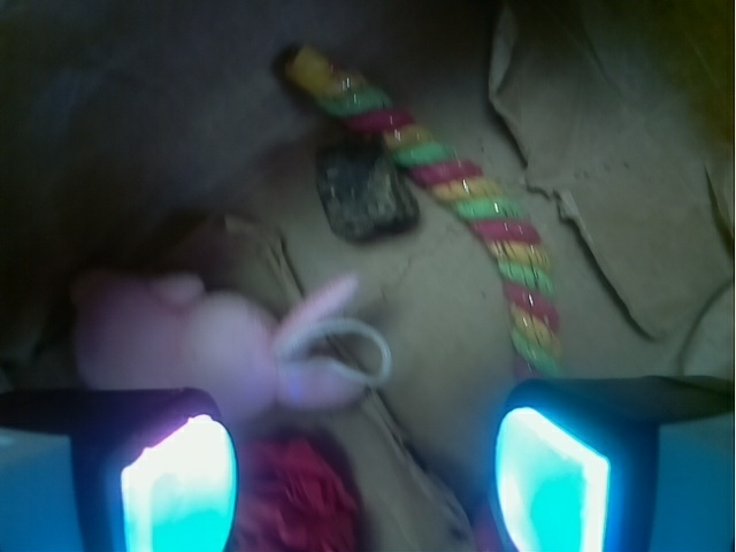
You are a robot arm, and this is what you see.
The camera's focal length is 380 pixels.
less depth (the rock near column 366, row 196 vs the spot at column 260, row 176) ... The rock near column 366, row 196
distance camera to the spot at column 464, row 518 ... 124 millimeters
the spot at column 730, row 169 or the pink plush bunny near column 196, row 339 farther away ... The spot at column 730, row 169
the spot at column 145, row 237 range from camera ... 140 millimeters
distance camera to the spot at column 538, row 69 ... 153 millimeters
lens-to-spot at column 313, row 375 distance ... 118 millimeters
